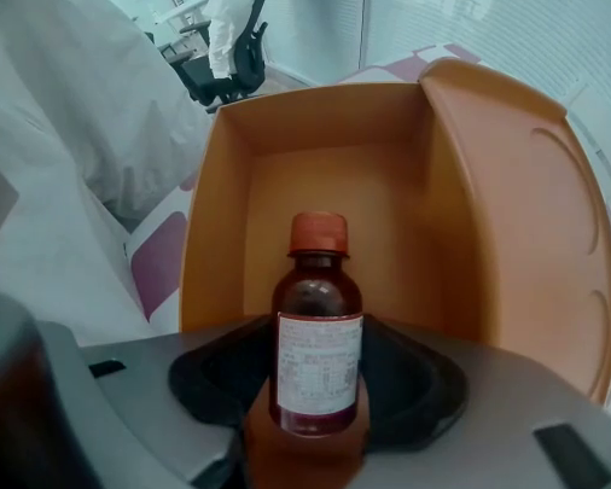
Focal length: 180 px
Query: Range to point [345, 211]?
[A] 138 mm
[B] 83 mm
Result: A
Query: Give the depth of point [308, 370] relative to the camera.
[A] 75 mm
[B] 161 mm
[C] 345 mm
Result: A
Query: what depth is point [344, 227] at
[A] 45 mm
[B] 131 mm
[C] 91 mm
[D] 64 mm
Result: C
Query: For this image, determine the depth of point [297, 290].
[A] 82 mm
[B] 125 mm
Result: A
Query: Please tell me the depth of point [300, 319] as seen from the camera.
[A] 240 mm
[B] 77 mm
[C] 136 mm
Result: B
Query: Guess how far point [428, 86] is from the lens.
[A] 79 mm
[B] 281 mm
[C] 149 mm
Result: A
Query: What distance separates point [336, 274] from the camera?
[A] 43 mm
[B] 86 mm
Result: B
